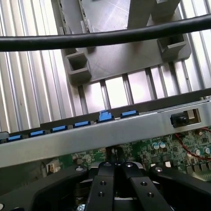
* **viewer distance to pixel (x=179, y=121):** 116 mm
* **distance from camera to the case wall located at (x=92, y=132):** 122 mm
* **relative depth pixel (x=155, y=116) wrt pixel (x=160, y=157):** -143 mm
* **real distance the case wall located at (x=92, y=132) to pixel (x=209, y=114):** 81 mm
